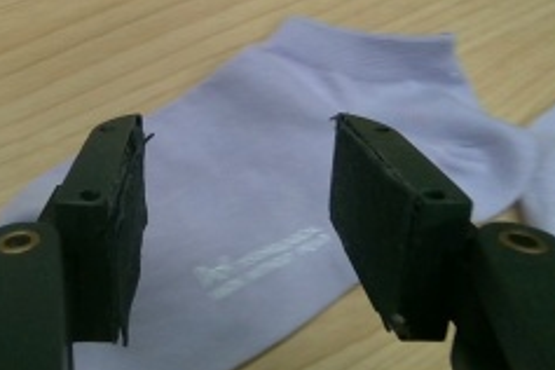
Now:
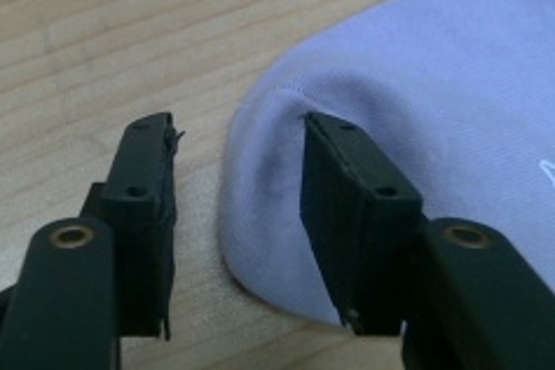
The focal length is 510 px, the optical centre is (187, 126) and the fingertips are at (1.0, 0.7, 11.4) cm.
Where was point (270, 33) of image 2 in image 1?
[15, 171]
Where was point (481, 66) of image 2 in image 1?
[182, 183]
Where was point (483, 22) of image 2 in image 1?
[186, 146]
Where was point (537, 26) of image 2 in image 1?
[228, 146]
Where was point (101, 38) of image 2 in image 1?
out of view
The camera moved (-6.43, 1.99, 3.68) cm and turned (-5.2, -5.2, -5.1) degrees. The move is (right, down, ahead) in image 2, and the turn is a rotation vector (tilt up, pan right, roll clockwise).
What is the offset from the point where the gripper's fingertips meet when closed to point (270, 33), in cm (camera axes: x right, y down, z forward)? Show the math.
In image 1: (15, 171)
Lens distortion: small
With the camera's turn undone = (15, 171) rotated by (5.2, 5.2, 5.1) degrees = (64, 111)
Shift in x = 64 - 270 = -206 px
Pixels from centre = 64 - 187 = -123 px
Depth = (focal length × move right - pixels from centre × move ahead) / shift = (510 × (-6.43) - (-123) × 3.68) / (-206) = (-3279.3 - (-452.64)) / (-206) = -2826.66 / (-206) = 13.7 cm
Right of the camera = (x - centre x) × depth / focal length = (270 - 187) × 13.7 / 510 = 2.2 cm
Down from the camera = (y - centre y) × depth / focal length = (33 - 126) × 13.7 / 510 = -2.5 cm
From the fingertips = (right, down, depth) - fingertips = (2.2, -2.5, 13.7) - (1.0, 0.7, 11.4) = (1.2, -3.2, 2.3) cm
Would closing now pinch that exact spot? no
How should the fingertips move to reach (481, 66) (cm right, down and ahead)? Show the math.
In image 1: (182, 183)
Lens distortion: small
With the camera's turn undone = (182, 183) rotated by (5.2, 5.2, 5.1) degrees = (225, 138)
Shift in x = 225 - 481 = -256 px
Pixels from centre = 225 - 187 = 38 px
Depth = (focal length × move right - pixels from centre × move ahead) / shift = (510 × (-6.43) - 38 × 3.68) / (-256) = (-3279.3 - 139.84) / (-256) = -3419.14 / (-256) = 13.4 cm
Right of the camera = (x - centre x) × depth / focal length = (481 - 187) × 13.4 / 510 = 7.7 cm
Down from the camera = (y - centre y) × depth / focal length = (66 - 126) × 13.4 / 510 = -1.6 cm
From the fingertips = (right, down, depth) - fingertips = (7.7, -1.6, 13.4) - (1.0, 0.7, 11.4) = (6.7, -2.3, 2.0) cm
Would closing now pinch that exact spot? no
